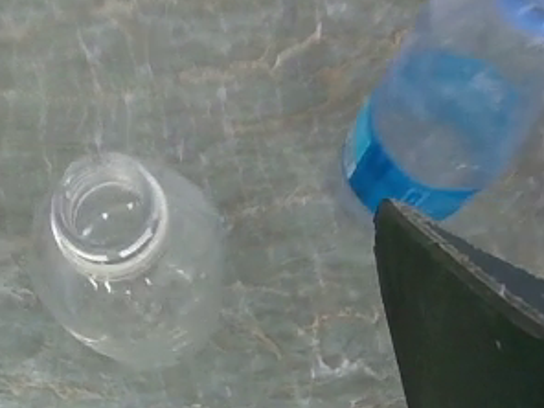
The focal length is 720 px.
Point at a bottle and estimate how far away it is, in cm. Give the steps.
Pixel: (454, 107)
Endpoints: (416, 21), (541, 102)
Size in the image = sqrt((541 - 416)^2 + (102 - 21)^2) = 149 px
Real size ≈ 5.0 cm
Depth = focal length * real size / size in the image = 720 * 5.0 / 149 = 24.2 cm
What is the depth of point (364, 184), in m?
0.331
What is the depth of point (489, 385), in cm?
9.4
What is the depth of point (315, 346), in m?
0.367
